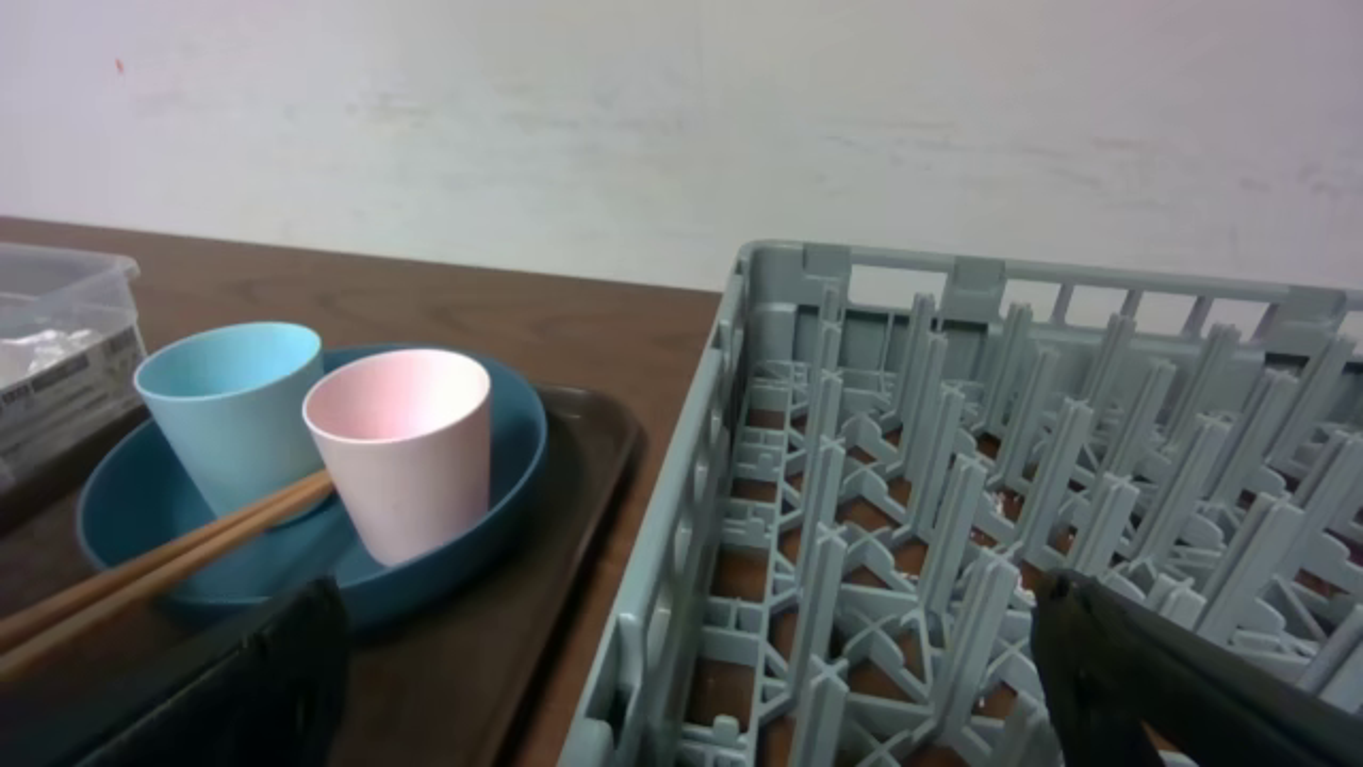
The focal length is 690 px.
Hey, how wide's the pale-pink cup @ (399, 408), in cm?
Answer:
About 6.9 centimeters.
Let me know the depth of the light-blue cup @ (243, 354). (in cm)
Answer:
About 34.0 centimeters.
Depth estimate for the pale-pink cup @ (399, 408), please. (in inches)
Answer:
About 12.8 inches.
